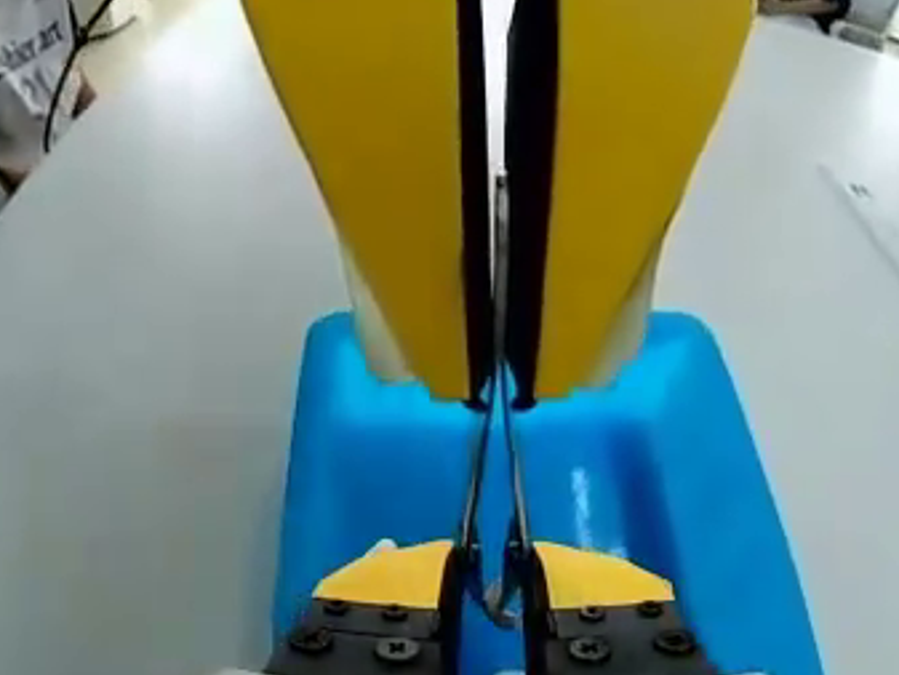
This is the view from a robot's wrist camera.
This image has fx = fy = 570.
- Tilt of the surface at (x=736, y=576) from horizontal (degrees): 83
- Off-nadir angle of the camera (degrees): 40
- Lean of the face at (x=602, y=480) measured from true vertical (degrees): 88
